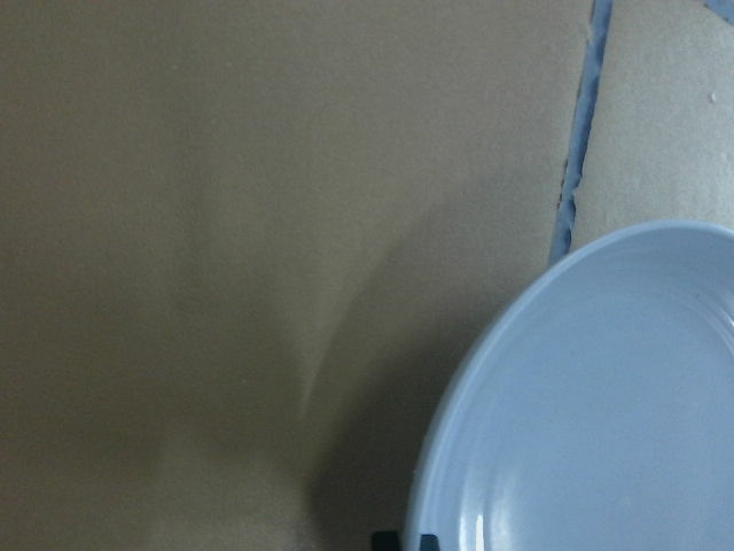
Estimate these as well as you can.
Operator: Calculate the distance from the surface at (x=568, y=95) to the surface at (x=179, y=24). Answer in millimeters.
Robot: Estimated: 134 mm.
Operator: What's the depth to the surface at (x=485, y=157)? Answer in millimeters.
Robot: 177 mm, roughly.
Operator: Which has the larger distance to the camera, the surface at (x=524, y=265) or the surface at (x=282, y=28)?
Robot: The surface at (x=524, y=265) is more distant.
